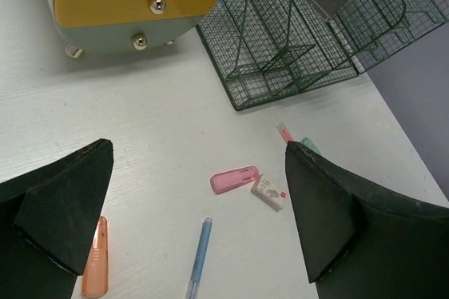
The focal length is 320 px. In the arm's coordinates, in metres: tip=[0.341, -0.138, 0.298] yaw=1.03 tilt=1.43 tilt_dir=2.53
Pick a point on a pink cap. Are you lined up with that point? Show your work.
Pink cap: at (226, 181)
Spot straight below the gripper: (98, 234)
Gap right in the picture: about 0.170 m
Gap up in the picture: about 0.087 m
Picture right, in the arm's axes = (cos(yaw), sin(yaw)) = (cos(1.03), sin(1.03)) = (0.515, 0.857)
Picture up, in the arm's axes = (-sin(yaw), cos(yaw)) = (-0.857, 0.515)
Move = gap right * picture right + gap up * picture up = 0.170 * (0.515, 0.857) + 0.087 * (-0.857, 0.515) = (0.013, 0.190) m
Goal = tip + move = (0.341, -0.138) + (0.013, 0.190) = (0.354, 0.052) m
Length of the move = sqrt(0.013^2 + 0.190^2) = 0.190 m
Lined up (within 0.02 m)? 0.190 >= 0.02, so no
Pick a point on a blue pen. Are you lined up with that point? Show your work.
Blue pen: at (207, 226)
Spot straight below the gripper: (98, 234)
Gap right in the picture: about 0.141 m
Gap up in the picture: about 0.019 m
Picture right, in the arm's axes = (cos(yaw), sin(yaw)) = (cos(1.03), sin(1.03)) = (0.515, 0.857)
Picture up, in the arm's axes = (-sin(yaw), cos(yaw)) = (-0.857, 0.515)
Move = gap right * picture right + gap up * picture up = 0.141 * (0.515, 0.857) + 0.019 * (-0.857, 0.515) = (0.056, 0.131) m
Goal = tip + move = (0.341, -0.138) + (0.056, 0.131) = (0.397, -0.007) m
Length of the move = sqrt(0.056^2 + 0.131^2) = 0.142 m
Lined up (within 0.02 m)? 0.142 >= 0.02, so no
